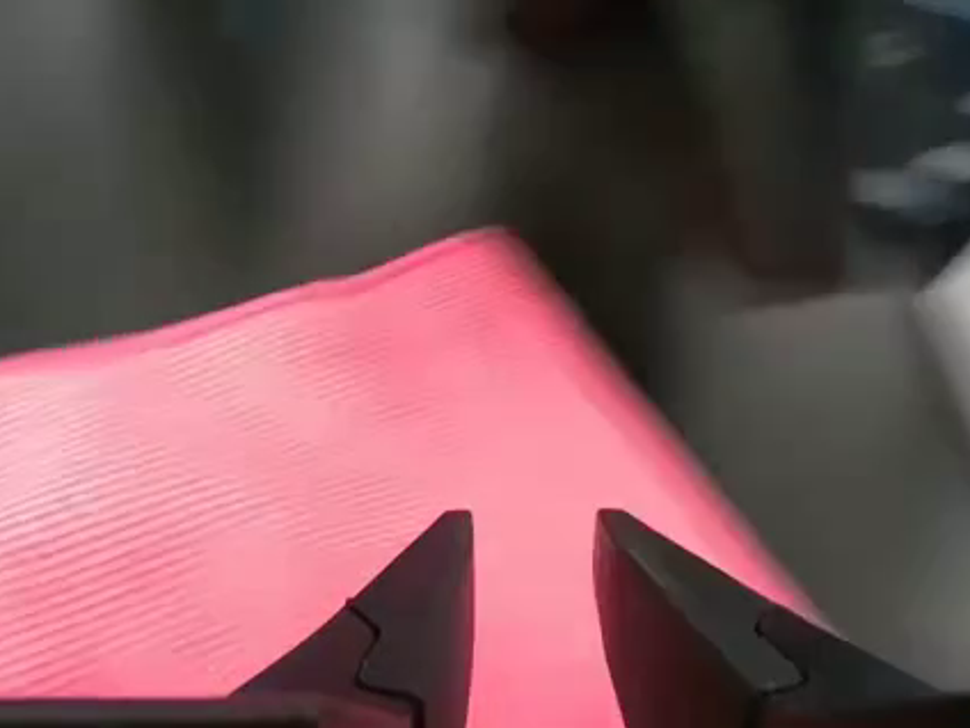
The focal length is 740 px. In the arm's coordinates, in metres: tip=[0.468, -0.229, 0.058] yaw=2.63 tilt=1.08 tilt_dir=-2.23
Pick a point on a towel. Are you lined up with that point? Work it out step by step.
Towel: pixel (239, 479)
Spot straight below the gripper: (450, 684)
Gap right in the picture ≈ -0.050 m
Gap up in the picture ≈ 0.042 m
Picture right, in the arm's axes = (cos(yaw), sin(yaw)) = (cos(2.63), sin(2.63)) = (-0.872, 0.490)
Picture up, in the arm's axes = (-sin(yaw), cos(yaw)) = (-0.490, -0.872)
Move = gap right * picture right + gap up * picture up = -0.050 * (-0.872, 0.490) + 0.042 * (-0.490, -0.872) = (0.023, -0.061) m
Target = tip + move = (0.468, -0.229) + (0.023, -0.061) = (0.491, -0.290) m
Distance to move = sqrt(0.023^2 + (-0.061)^2) = 0.065 m
Lined up (within 0.02 m)? 0.065 >= 0.02, so no
